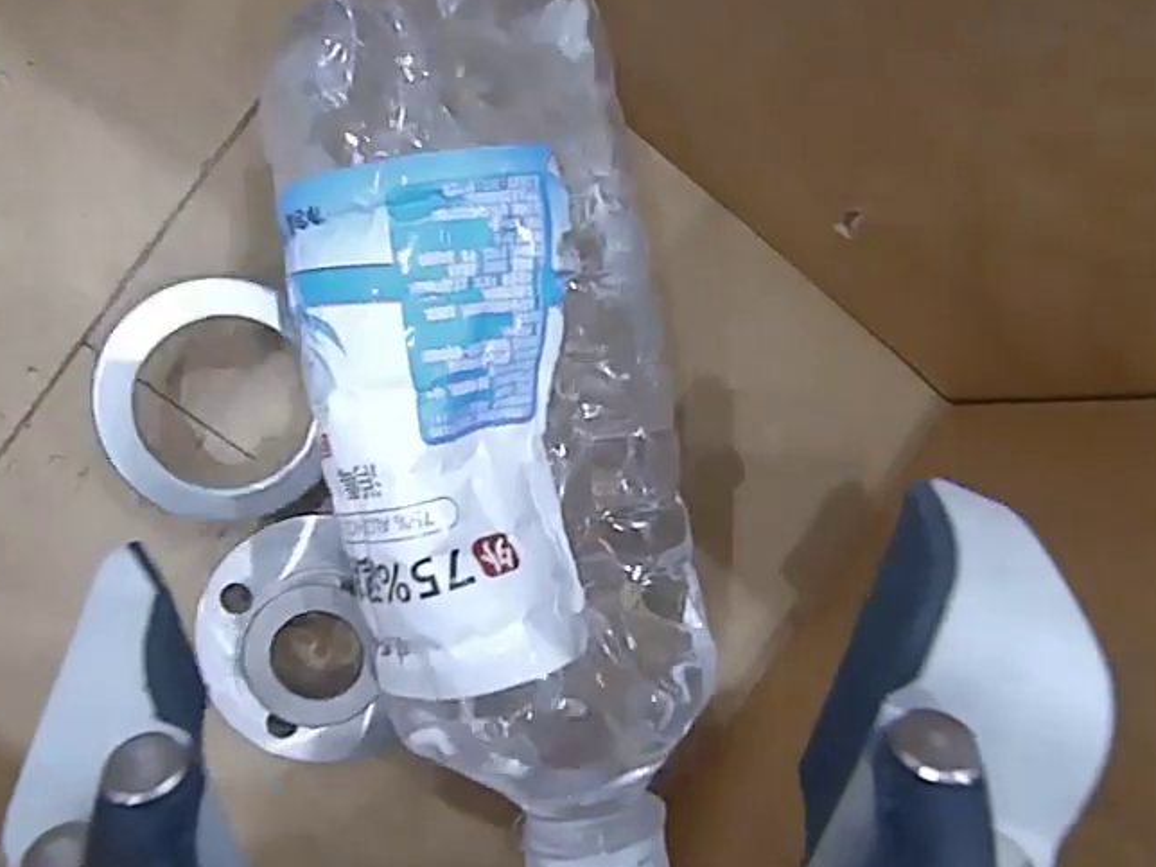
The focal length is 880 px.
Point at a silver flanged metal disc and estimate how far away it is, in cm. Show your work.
Location: (280, 639)
Endpoints: (253, 535), (311, 762)
Span in pixels = √((311 - 253)² + (762 - 535)²) = 234 px
Actual span ≈ 5.1 cm
Distance from the camera = focal length · actual span / span in pixels = 880 · 5.1 / 234 = 19.2 cm
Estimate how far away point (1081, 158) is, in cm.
12.3
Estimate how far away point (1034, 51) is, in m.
0.11
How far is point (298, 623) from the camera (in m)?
0.19
